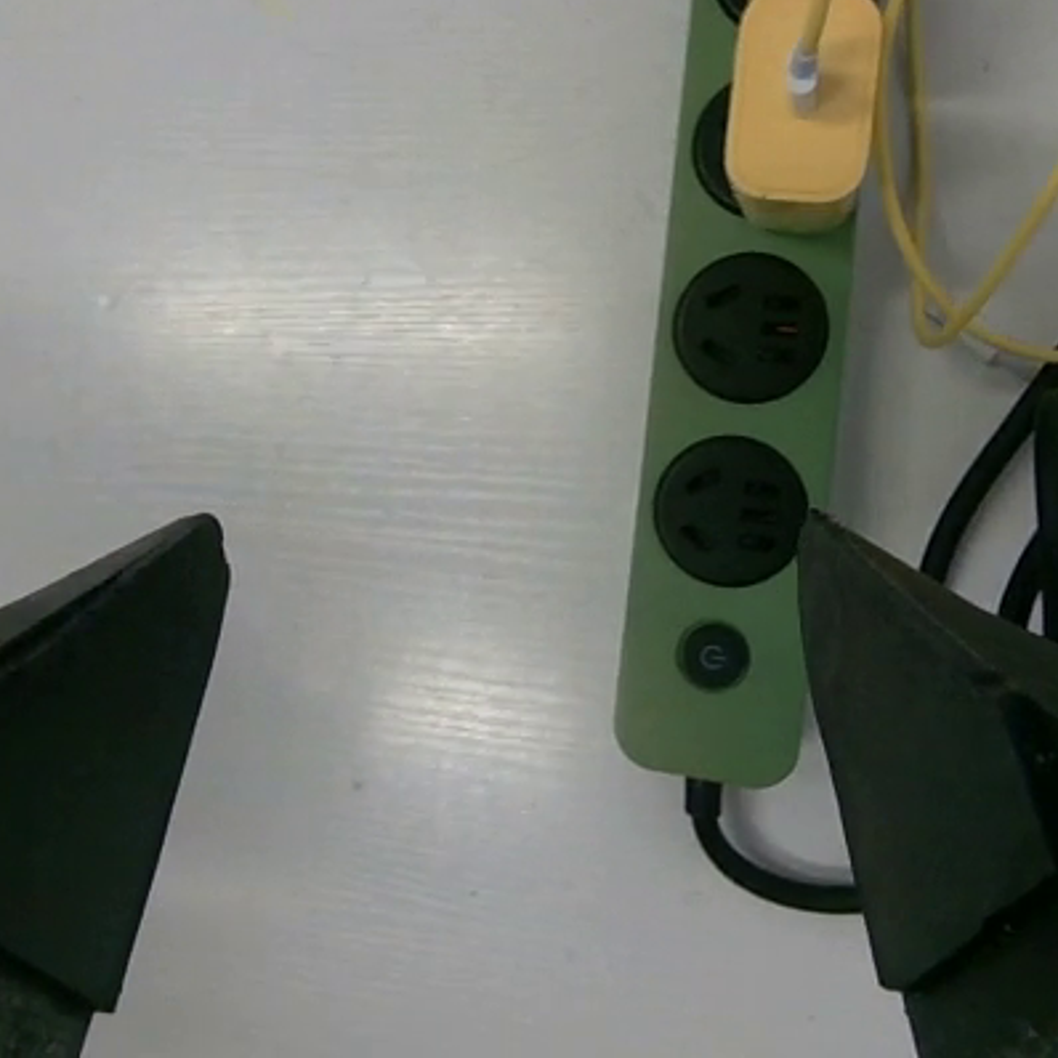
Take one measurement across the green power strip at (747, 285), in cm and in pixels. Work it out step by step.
True span ≈ 4.5 cm
Edges: (662, 276), (850, 296)
Span in pixels = √((850 - 662)² + (296 - 276)²) = 189 px
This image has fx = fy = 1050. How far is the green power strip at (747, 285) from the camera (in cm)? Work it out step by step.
Depth = focal length × true span / span in pixels = 1050 × 4.5 / 189 = 25.0 cm
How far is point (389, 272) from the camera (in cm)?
30.6
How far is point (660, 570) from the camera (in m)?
0.257
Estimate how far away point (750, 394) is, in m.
0.251
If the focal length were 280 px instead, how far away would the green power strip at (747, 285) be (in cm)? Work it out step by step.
Depth = focal length × true span / span in pixels = 280 × 4.5 / 189 = 6.7 cm
